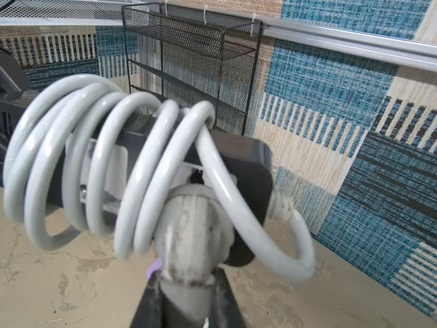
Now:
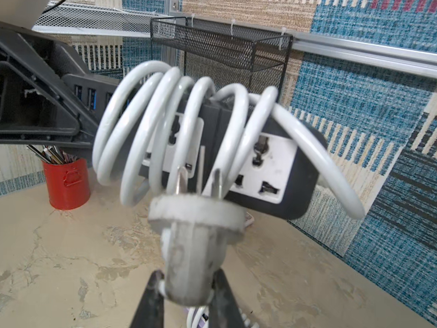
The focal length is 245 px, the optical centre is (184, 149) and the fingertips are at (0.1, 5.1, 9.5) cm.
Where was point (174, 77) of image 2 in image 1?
[87, 98]
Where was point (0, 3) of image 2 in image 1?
out of view
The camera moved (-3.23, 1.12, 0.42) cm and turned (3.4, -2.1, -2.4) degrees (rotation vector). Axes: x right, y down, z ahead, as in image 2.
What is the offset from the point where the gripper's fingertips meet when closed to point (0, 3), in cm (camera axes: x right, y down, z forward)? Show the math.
Match in image 1: out of view, so can't triangulate
Depth by eye ≈ 15.4 cm
Right of the camera ≈ -11.6 cm
Down from the camera ≈ -8.6 cm
From the fingertips = (right, down, depth) − fingertips = (-11.6, -8.6, 15.4) − (0.1, 5.1, 9.5) = (-11.7, -13.7, 5.9) cm
Would closing now pinch that exact spot? no
